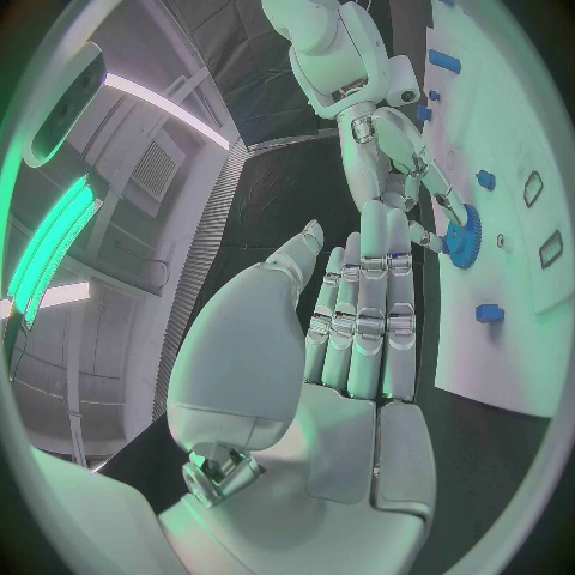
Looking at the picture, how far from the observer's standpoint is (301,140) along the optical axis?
107.0 centimetres

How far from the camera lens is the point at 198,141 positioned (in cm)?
194.1

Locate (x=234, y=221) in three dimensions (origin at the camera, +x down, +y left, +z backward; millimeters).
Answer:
(-423, 428, -1154)

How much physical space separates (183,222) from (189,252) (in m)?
0.444

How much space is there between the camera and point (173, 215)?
1.633 meters

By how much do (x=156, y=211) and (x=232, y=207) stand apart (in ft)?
4.224

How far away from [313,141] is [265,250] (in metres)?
0.774

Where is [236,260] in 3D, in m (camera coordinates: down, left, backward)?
(-0.156, 0.355, -1.031)

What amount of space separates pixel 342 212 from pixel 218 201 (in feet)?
3.799

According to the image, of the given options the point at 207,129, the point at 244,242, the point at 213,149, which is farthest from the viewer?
the point at 213,149

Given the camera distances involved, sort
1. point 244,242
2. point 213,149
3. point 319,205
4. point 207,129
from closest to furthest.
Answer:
point 319,205, point 244,242, point 207,129, point 213,149

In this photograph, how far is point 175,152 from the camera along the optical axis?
5.199 feet

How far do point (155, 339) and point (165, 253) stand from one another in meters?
0.758

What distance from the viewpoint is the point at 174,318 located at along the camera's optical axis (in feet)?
3.962

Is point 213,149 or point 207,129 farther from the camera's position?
point 213,149

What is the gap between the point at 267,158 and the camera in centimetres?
116.8

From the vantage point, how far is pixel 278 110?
91.9 centimetres

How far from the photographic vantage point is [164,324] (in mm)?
1237

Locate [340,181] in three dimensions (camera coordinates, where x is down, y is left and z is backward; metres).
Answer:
(-0.499, -0.291, -0.825)

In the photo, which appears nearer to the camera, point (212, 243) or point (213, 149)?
point (212, 243)

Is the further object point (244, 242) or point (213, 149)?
point (213, 149)

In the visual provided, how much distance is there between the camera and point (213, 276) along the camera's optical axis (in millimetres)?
1104

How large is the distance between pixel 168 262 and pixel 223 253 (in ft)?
2.819
